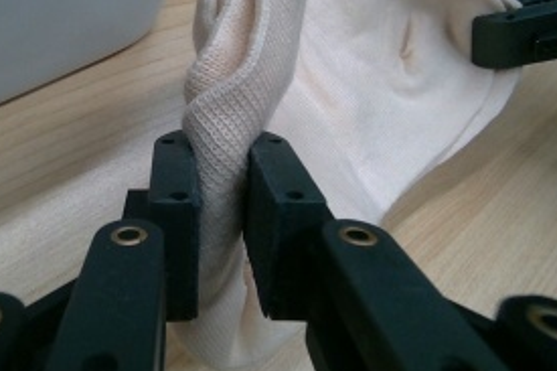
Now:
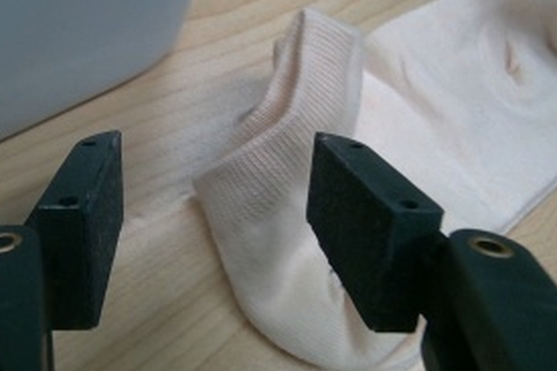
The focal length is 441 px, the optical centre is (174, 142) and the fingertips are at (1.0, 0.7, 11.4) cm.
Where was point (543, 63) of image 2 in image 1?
[436, 49]
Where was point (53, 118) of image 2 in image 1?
[63, 78]
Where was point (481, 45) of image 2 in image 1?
[380, 29]
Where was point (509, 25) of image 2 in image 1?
[411, 8]
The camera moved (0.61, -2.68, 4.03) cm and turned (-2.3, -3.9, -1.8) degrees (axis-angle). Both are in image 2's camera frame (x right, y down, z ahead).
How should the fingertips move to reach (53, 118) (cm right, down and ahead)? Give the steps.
Same point in image 1: (63, 78)
Lens distortion: small
With the camera's turn undone = (63, 78) rotated by (2.3, 3.9, 1.8) degrees = (96, 58)
Parallax in y = 58 - 118 = -60 px
Pixels from centre = 58 - 142 = -84 px
Depth = (focal length · move down - pixels from centre · move ahead) / parallax = (441 · (-2.68) - (-84) · 4.03) / (-60) = (-1181.88 - (-338.52)) / (-60) = -843.36 / (-60) = 14.1 cm
Right of the camera = (x - centre x) · depth / focal length = (53 - 174) · 14.1 / 441 = -3.9 cm
Down from the camera = (y - centre y) · depth / focal length = (118 - 142) · 14.1 / 441 = -0.8 cm
Offset = (right, down, depth) - fingertips = (-3.9, -0.8, 14.1) - (1.0, 0.7, 11.4) = (-4.9, -1.5, 2.7) cm
Would the fingertips close on that exact spot? no
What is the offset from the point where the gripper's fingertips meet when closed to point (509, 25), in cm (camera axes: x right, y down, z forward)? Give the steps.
Same point in image 1: (411, 8)
Lens distortion: small
With the camera's turn undone = (411, 8) rotated by (2.3, 3.9, 1.8) degrees = (459, -9)
Parallax in x = 459 - 509 = -50 px
Pixels from centre = 459 - 174 = 285 px
Depth = (focal length · move right - pixels from centre · move ahead) / parallax = (441 · 0.61 - 285 · 4.03) / (-50) = (269.01 - 1148.55) / (-50) = -879.54 / (-50) = 17.6 cm
Right of the camera = (x - centre x) · depth / focal length = (509 - 174) · 17.6 / 441 = 13.4 cm
Down from the camera = (y - centre y) · depth / focal length = (25 - 142) · 17.6 / 441 = -4.7 cm
Offset = (right, down, depth) - fingertips = (13.4, -4.7, 17.6) - (1.0, 0.7, 11.4) = (12.4, -5.4, 6.2) cm
Would the fingertips close on that exact spot? no
